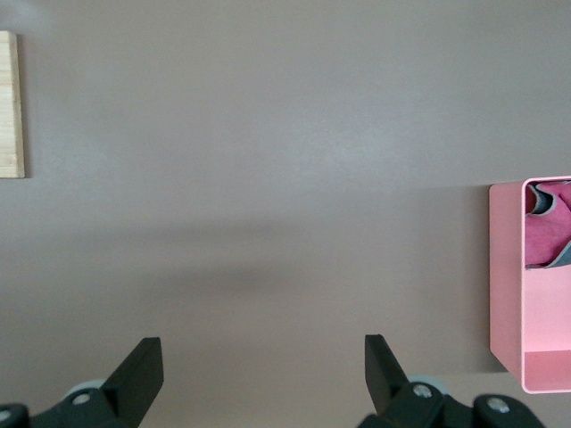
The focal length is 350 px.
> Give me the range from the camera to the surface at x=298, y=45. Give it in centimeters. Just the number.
56.5
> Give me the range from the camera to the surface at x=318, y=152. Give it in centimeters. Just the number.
58.0
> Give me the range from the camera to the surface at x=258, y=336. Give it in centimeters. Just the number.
61.0
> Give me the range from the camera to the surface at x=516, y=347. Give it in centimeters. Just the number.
51.6
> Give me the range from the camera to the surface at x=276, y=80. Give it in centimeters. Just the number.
57.1
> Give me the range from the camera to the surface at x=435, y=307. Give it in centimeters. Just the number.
59.8
